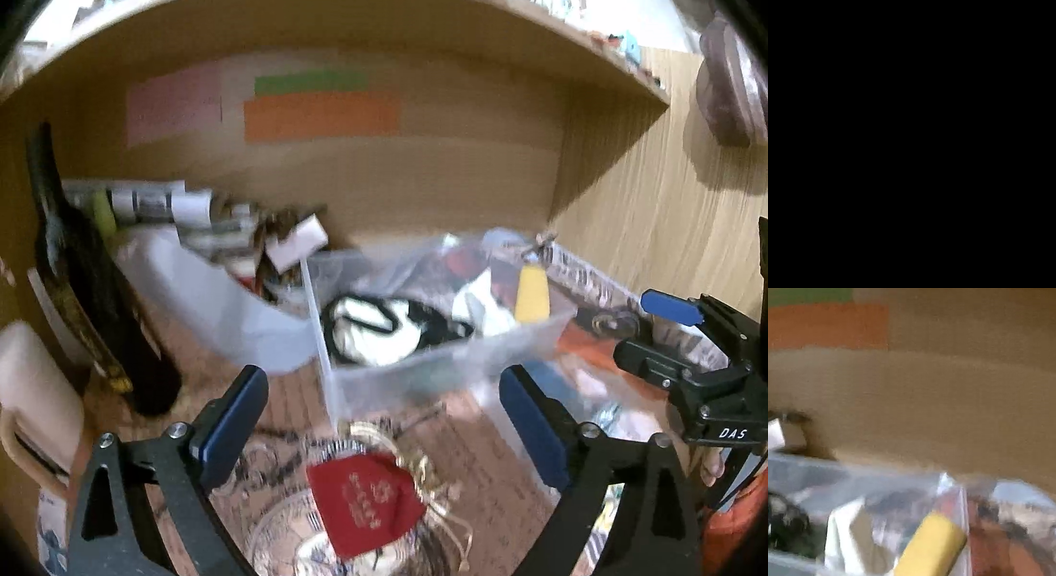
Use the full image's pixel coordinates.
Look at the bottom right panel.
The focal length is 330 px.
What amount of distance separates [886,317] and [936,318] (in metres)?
0.062

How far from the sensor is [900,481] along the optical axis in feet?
1.107

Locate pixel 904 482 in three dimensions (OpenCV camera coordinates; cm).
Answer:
(-0.7, 5.2, 33.7)

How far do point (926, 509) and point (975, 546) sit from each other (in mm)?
76

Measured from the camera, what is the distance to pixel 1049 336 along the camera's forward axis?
14.59 inches

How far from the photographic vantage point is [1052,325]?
0.366 m

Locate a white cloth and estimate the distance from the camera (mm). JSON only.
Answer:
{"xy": [850, 537], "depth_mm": 232}

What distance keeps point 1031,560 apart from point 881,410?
0.264 meters

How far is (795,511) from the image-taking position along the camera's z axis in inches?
10.79

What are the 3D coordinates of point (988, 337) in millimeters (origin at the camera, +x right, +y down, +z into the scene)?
(96, -118, 385)

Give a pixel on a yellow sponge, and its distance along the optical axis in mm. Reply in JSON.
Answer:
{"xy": [929, 555], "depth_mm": 220}

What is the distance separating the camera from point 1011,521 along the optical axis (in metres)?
0.435

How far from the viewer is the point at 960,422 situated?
1.379 feet

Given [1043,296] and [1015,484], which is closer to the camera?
[1043,296]

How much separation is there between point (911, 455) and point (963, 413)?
0.300 ft

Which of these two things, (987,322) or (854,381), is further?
(854,381)

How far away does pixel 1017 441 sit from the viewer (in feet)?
1.362

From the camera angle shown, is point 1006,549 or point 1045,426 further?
point 1045,426

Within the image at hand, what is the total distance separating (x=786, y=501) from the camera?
29.5 centimetres
